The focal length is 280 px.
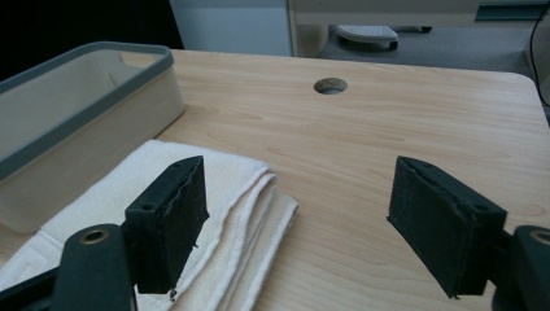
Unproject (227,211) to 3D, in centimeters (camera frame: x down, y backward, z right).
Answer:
(4.0, -20.3, -3.3)

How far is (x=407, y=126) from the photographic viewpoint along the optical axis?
1.055ft

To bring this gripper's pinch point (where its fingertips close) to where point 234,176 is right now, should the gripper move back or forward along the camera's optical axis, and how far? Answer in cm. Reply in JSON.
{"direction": "forward", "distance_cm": 11.3}

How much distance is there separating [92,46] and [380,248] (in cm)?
48.6

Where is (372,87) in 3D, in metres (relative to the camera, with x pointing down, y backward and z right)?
(-0.096, -0.392, 0.138)

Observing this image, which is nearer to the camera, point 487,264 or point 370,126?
point 487,264

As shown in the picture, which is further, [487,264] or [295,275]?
[295,275]

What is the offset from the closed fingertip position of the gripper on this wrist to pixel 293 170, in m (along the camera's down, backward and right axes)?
(0.007, -0.183, 0.012)

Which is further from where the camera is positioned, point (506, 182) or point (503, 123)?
point (503, 123)

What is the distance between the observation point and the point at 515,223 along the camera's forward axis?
0.218 m

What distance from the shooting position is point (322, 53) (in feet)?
5.899

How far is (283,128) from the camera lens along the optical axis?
1.149 ft

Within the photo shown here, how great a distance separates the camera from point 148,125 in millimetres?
355

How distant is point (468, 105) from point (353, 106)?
0.134m

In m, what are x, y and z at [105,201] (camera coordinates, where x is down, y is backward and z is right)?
(0.036, -0.221, -0.132)

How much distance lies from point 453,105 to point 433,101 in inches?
0.86

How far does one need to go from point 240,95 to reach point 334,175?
0.701 ft

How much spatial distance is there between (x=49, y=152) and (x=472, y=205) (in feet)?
1.037

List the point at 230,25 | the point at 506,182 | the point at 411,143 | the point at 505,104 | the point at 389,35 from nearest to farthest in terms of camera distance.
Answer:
the point at 506,182
the point at 411,143
the point at 505,104
the point at 230,25
the point at 389,35

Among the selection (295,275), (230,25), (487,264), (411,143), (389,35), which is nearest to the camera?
(487,264)

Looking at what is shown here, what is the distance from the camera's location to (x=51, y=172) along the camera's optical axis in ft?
0.867

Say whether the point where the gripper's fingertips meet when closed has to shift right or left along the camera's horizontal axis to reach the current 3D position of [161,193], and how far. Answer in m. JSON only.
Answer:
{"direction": "left", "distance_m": 0.038}

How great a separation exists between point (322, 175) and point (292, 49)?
1.351 m

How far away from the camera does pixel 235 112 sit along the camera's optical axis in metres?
0.394

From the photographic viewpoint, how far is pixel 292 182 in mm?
283

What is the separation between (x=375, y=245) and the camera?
222 mm

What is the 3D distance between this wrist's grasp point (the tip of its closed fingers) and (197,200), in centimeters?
4.1
